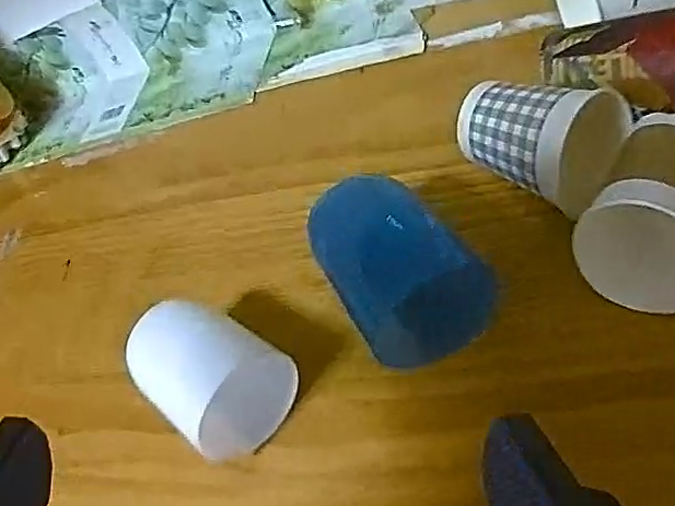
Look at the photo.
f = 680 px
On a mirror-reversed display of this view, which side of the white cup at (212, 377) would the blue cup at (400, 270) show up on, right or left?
left
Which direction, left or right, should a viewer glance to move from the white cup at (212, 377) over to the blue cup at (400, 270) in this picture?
right
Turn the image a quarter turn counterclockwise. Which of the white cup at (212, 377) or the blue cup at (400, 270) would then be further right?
the white cup
